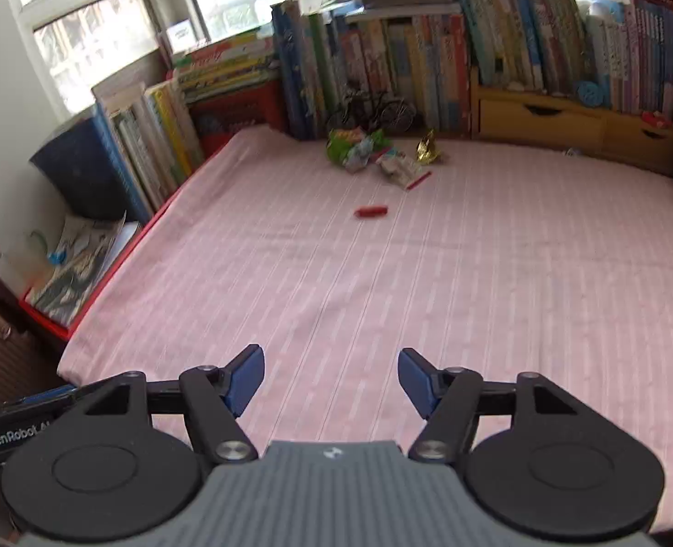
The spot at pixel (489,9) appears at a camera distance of 41.2 cm.
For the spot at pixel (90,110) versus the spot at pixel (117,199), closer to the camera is the spot at pixel (90,110).
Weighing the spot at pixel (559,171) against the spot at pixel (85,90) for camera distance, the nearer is the spot at pixel (559,171).
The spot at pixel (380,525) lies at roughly 3.9 cm from the camera.
